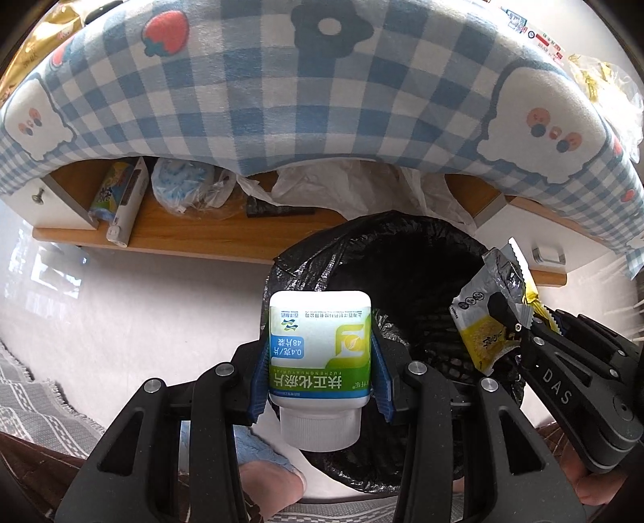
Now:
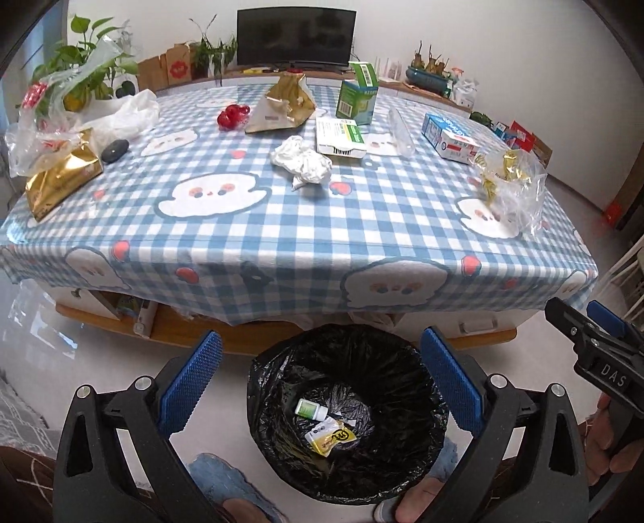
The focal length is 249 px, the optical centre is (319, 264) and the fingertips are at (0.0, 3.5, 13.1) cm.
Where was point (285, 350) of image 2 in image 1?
[331, 244]
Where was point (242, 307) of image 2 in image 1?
[275, 118]
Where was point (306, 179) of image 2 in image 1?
out of view
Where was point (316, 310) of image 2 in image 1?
[418, 152]
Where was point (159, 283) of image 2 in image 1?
[111, 87]
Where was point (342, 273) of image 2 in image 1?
[508, 57]
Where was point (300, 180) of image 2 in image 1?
out of view
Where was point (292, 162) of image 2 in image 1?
out of view
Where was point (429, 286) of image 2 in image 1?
[585, 150]
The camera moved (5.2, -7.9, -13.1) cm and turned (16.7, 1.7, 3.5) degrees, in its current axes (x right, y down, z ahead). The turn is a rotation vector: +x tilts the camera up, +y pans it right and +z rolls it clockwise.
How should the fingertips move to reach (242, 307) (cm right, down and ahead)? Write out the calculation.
Same point in image 1: (275, 118)
Lens distortion: too large to triangulate
Depth by eye ~ 24.3 cm
Right of the camera ~ -7.9 cm
Down from the camera ~ 4.4 cm
Offset = (right, down, depth) - fingertips = (-7.9, 4.4, 24.3) - (0.0, 3.5, 13.1) = (-7.9, 0.9, 11.2) cm
Between the fingers? no
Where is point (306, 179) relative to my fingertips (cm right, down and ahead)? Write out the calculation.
Same point in image 1: out of view, so can't triangulate
Depth by eye ~ 22.3 cm
Right of the camera ~ -1.2 cm
Down from the camera ~ -7.9 cm
Offset = (right, down, depth) - fingertips = (-1.2, -7.9, 22.3) - (0.0, 3.5, 13.1) = (-1.2, -11.4, 9.2) cm
Between the fingers? no
